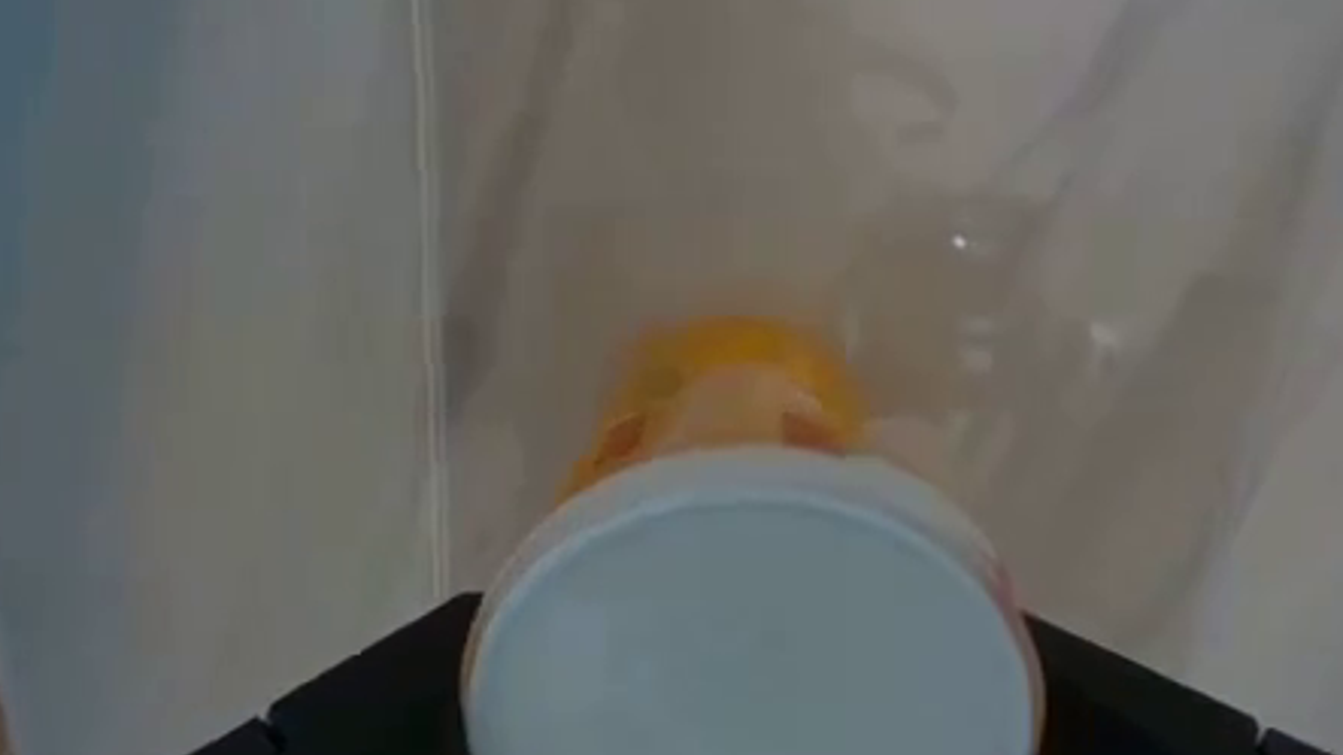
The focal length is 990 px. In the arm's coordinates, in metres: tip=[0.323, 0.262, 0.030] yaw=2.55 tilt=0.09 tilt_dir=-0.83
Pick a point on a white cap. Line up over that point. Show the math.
White cap: at (750, 689)
Where the gripper would land: (750, 653)
Offset right in the image ≈ 0.000 m
Offset up in the image ≈ 0.013 m, ignoring height (the point only appears below the landing spot because of the viewpoint)
Image right, in the arm's axes = (cos(yaw), sin(yaw)) = (cos(2.55), sin(2.55)) = (-0.830, 0.558)
Image up, in the arm's axes = (-sin(yaw), cos(yaw)) = (-0.558, -0.830)
Move = offset right * image right + offset up * image up = 0.000 * (-0.830, 0.558) + 0.013 * (-0.558, -0.830) = (-0.007, -0.011) m
Goal = tip + move = (0.323, 0.262) + (-0.007, -0.011) = (0.316, 0.251) m
Length of the move = sqrt((-0.007)^2 + (-0.011)^2) = 0.013 m
Already lined up (within 0.02 m)? 0.013 < 0.02, so yes
